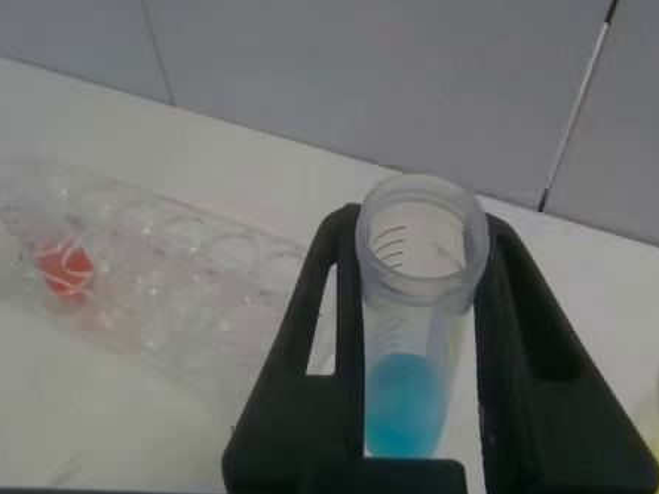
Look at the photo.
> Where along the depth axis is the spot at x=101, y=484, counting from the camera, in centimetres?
approx. 27.5 centimetres
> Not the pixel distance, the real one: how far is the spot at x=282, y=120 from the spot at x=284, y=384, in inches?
approx. 17.0 inches
